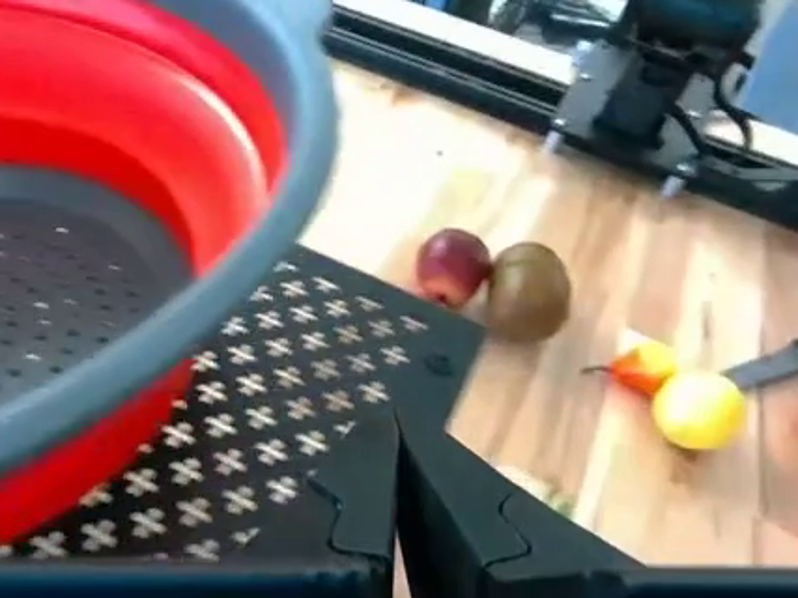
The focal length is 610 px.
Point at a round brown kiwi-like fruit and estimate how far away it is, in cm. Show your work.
Pixel: (529, 290)
Edges: (528, 243), (528, 339)
Size in pixels = 339 - 243 = 96 px
Real size ~ 6.0 cm
Depth = focal length * real size / size in pixels = 610 * 6.0 / 96 = 38.1 cm
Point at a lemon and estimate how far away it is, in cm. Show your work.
Pixel: (699, 404)
Edges: (698, 372), (698, 449)
Size in pixels = 449 - 372 = 77 px
Real size ~ 4.3 cm
Depth = focal length * real size / size in pixels = 610 * 4.3 / 77 = 34.1 cm
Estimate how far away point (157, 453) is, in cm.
15.9
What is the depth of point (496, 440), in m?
0.34
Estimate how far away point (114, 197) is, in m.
0.19
